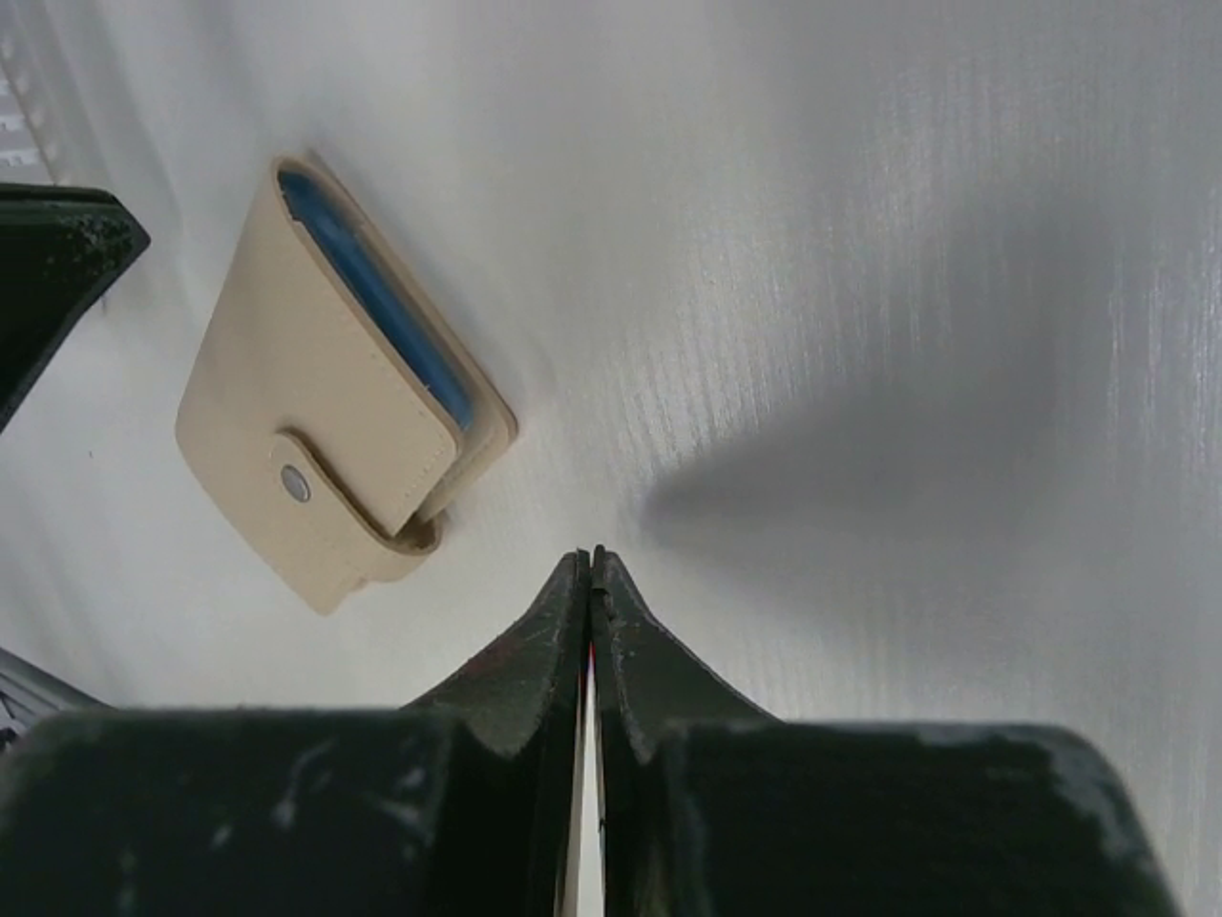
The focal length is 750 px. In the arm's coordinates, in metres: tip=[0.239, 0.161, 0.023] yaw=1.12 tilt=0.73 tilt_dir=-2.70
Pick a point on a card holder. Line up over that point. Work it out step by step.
Card holder: at (316, 438)
Going straight down, the gripper lands at: (622, 543)
Gap right in the picture ≈ -0.072 m
Gap up in the picture ≈ 0.013 m
Picture right, in the arm's axes = (cos(yaw), sin(yaw)) = (cos(1.12), sin(1.12)) = (0.436, 0.900)
Picture up, in the arm's axes = (-sin(yaw), cos(yaw)) = (-0.900, 0.436)
Move = gap right * picture right + gap up * picture up = -0.072 * (0.436, 0.900) + 0.013 * (-0.900, 0.436) = (-0.043, -0.059) m
Target = tip + move = (0.239, 0.161) + (-0.043, -0.059) = (0.196, 0.102) m
Distance to move = sqrt((-0.043)^2 + (-0.059)^2) = 0.073 m
Lined up before moving (within 0.02 m)? 0.073 >= 0.02, so no
